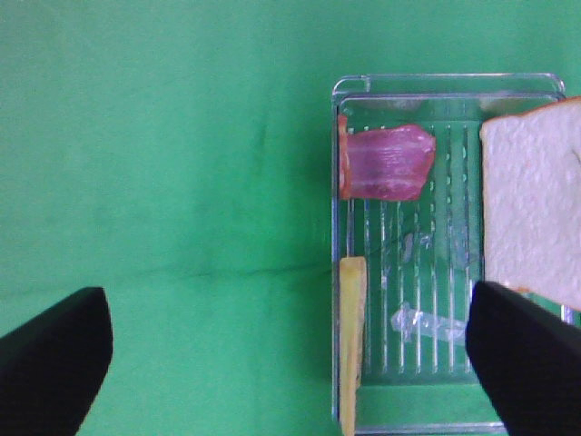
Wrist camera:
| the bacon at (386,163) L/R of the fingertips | Right |
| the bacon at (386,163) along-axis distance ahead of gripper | 18.3 cm |
